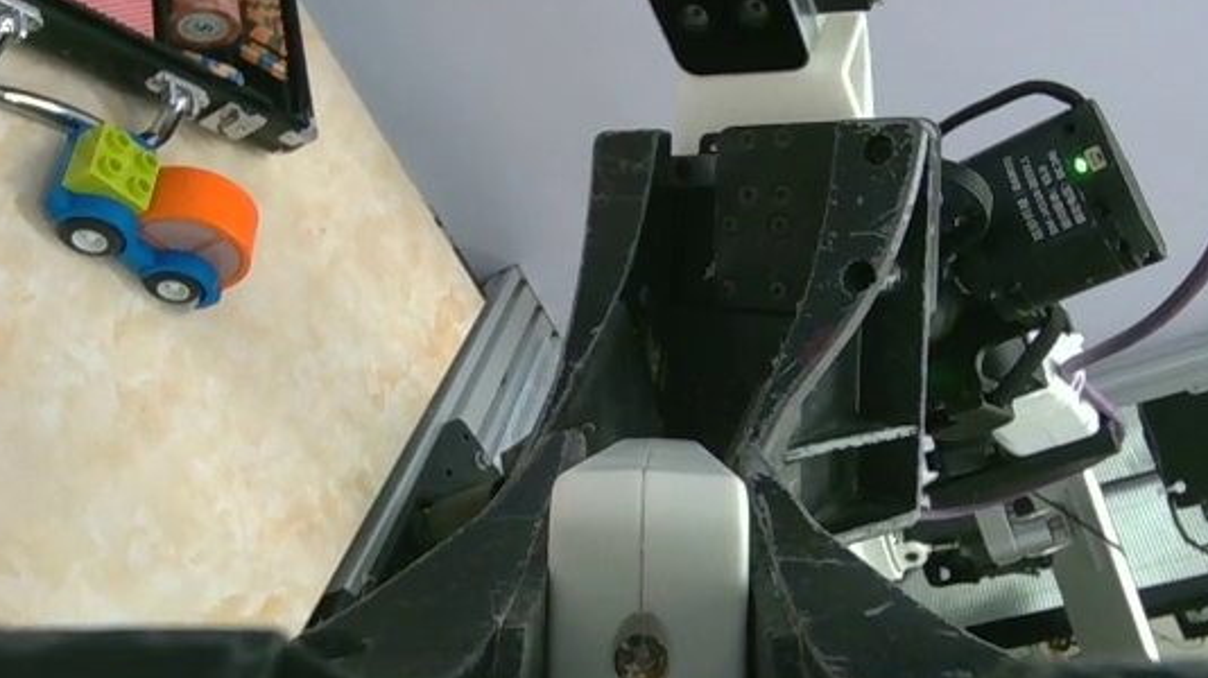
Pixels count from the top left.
Q1. Confirm or deny: the toy car at <164, 218> is wider than 6.6 centimetres. (Y/N)
A1. N

